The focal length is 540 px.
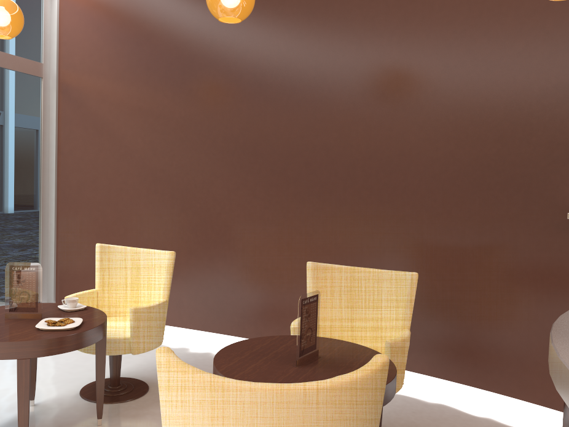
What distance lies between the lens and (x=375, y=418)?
168cm

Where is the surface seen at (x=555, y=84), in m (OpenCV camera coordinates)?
(1.77, -0.84, 3.58)

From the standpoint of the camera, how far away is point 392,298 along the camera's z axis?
3.49 meters

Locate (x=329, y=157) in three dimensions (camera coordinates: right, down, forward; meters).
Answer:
(0.38, -0.47, 4.54)

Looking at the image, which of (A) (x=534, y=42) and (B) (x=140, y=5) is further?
(B) (x=140, y=5)

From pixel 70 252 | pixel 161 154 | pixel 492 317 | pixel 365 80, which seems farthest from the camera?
pixel 70 252

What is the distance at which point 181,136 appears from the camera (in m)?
5.13

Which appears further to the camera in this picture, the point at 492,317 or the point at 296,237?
the point at 296,237

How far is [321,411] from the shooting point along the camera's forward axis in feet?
5.01

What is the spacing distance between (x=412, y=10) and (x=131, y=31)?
271cm

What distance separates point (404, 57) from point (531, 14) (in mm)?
911

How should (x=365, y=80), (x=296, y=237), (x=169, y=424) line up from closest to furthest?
(x=169, y=424), (x=365, y=80), (x=296, y=237)

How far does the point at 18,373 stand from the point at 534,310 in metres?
3.19

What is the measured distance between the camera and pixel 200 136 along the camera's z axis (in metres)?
5.05

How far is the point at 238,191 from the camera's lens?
16.2 feet

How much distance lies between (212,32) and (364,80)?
1.54m

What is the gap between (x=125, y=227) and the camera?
17.7 feet

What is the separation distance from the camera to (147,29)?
5207 mm

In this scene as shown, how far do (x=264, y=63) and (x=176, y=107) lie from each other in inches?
38.3

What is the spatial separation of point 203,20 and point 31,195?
2443 millimetres

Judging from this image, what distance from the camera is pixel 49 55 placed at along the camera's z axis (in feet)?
18.2

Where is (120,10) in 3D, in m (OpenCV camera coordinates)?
(-1.61, -1.99, 5.30)

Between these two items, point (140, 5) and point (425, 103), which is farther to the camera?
point (140, 5)
